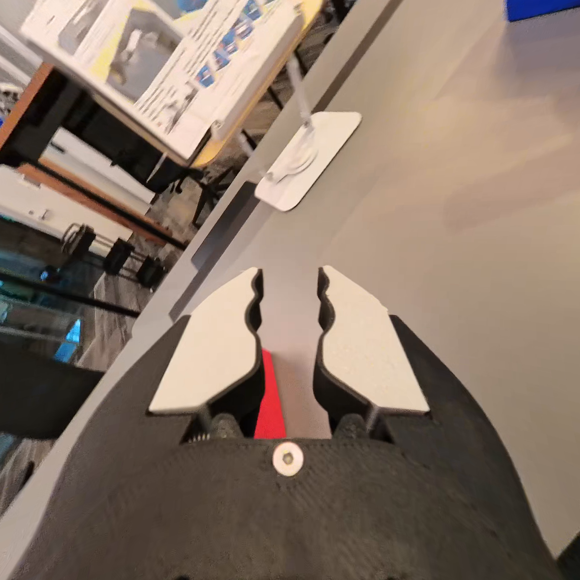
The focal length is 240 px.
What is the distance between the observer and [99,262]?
10.495 ft

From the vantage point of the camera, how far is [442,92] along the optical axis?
35.7 cm

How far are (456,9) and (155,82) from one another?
50.5 centimetres

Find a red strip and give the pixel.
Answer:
(270, 401)

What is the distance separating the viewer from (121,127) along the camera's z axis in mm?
1772

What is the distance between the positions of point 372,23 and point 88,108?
2.02m

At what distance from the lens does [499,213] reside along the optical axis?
254mm

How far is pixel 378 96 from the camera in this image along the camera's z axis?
44.1cm

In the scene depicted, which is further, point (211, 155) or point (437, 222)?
point (211, 155)

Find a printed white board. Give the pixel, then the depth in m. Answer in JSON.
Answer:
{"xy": [175, 62], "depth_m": 0.360}

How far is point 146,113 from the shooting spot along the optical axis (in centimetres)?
36.4

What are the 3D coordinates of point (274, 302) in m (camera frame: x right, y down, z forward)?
(-0.025, 0.020, 0.398)

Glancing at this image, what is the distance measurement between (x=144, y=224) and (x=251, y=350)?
82.83 inches

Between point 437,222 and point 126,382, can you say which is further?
point 437,222

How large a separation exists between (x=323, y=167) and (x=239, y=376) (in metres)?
0.46

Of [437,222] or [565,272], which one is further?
[437,222]

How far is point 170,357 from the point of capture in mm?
75

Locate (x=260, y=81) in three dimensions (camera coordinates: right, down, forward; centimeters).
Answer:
(-4.3, -30.4, 35.4)

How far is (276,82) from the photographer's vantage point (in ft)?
8.65
